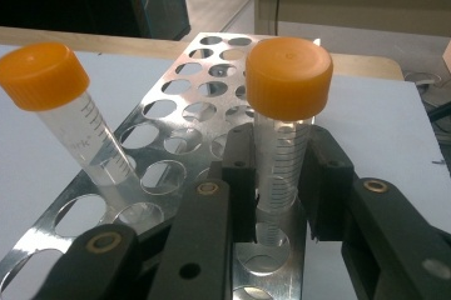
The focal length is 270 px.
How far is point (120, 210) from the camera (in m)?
0.09
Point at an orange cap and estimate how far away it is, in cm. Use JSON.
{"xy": [40, 74], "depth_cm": 7.5}
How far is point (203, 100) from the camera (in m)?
0.16
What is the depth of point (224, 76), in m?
0.17
